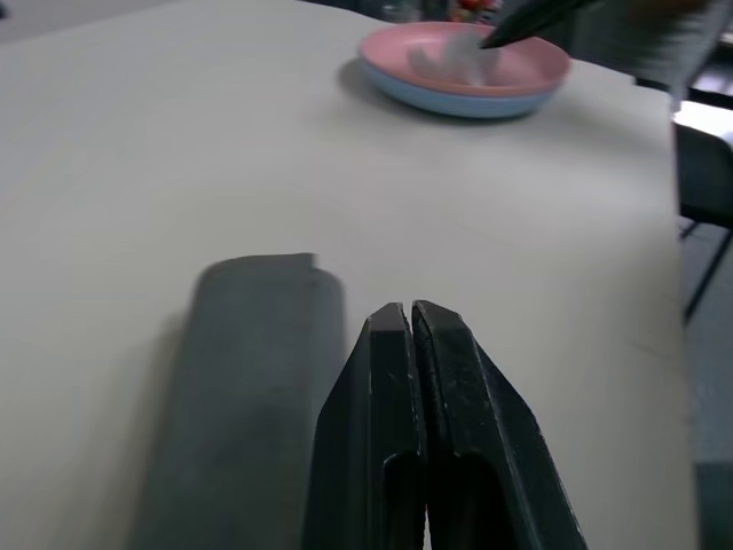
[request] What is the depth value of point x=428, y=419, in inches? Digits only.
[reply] 2.6
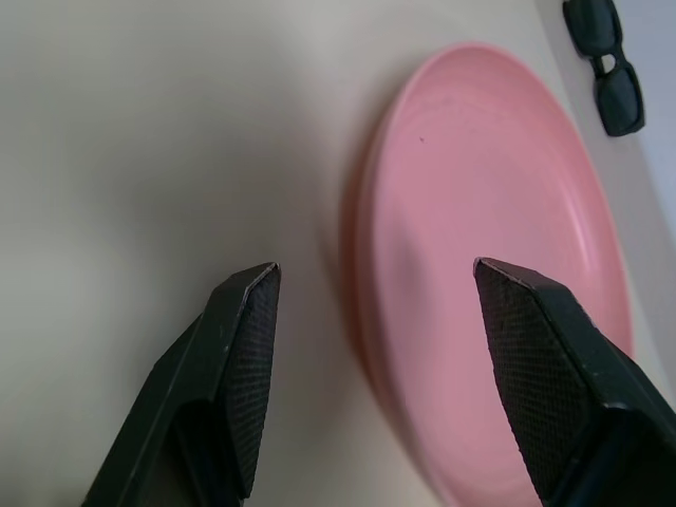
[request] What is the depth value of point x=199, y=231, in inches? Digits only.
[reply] 3.9
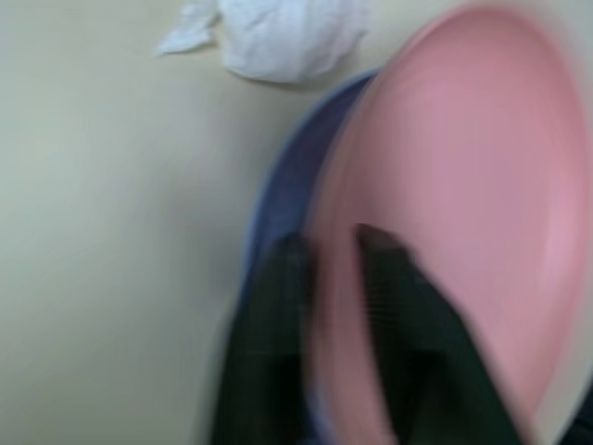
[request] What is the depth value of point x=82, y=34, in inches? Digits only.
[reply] 5.0
